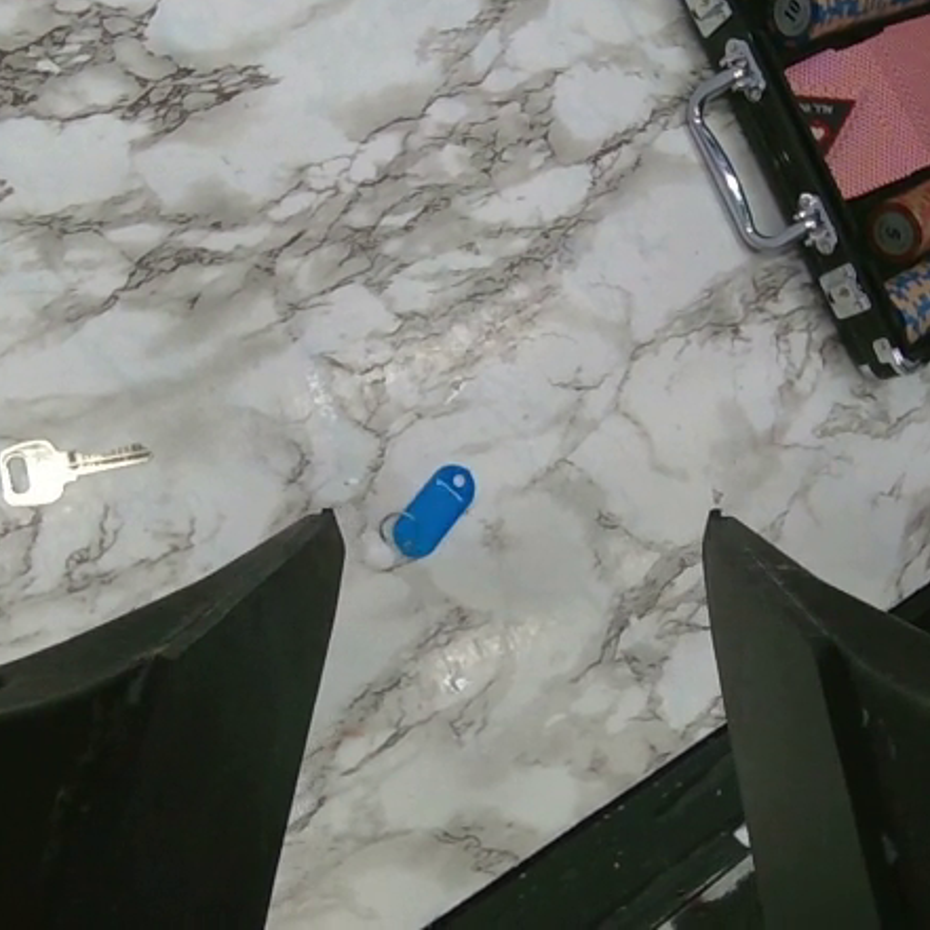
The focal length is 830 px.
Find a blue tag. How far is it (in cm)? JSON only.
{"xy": [446, 498], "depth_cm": 37.9}
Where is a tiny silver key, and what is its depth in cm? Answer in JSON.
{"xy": [36, 471], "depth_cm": 31.9}
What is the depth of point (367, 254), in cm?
38.8
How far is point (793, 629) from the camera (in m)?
0.096
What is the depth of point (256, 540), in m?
0.349
